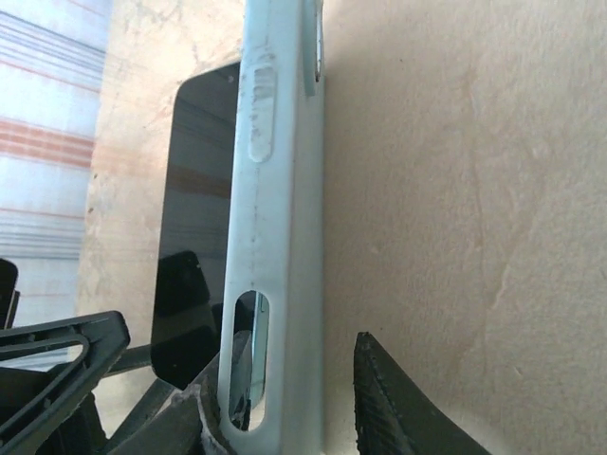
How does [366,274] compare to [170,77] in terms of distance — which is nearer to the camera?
[366,274]

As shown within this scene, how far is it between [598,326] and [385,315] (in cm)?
5.1

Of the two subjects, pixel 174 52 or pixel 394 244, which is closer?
pixel 394 244

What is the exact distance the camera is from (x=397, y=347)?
4.23 inches

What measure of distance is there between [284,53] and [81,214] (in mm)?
416

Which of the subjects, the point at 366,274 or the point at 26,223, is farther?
the point at 26,223

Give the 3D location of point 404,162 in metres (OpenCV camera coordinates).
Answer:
(0.031, -0.019, 0.112)

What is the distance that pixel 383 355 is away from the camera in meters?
0.08

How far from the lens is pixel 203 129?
0.580ft

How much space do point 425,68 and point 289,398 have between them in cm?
9.7

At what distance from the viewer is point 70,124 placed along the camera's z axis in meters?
0.40

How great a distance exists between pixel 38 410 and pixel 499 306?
0.17 meters

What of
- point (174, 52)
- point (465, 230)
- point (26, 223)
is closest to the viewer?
point (465, 230)

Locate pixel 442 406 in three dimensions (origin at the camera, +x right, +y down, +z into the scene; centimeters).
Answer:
(3.7, 4.7, 9.6)

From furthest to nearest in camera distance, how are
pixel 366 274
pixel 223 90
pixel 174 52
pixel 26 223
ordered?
pixel 26 223
pixel 174 52
pixel 223 90
pixel 366 274

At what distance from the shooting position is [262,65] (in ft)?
0.27

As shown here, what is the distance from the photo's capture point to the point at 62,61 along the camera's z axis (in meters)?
0.40

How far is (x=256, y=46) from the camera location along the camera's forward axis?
8.3cm

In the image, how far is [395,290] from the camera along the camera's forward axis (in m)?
0.11

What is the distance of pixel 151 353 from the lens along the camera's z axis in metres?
0.17

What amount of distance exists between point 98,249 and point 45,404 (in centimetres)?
19.6

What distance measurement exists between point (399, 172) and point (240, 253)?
6.0 centimetres

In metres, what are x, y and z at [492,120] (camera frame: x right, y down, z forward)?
(0.049, -0.027, 0.095)
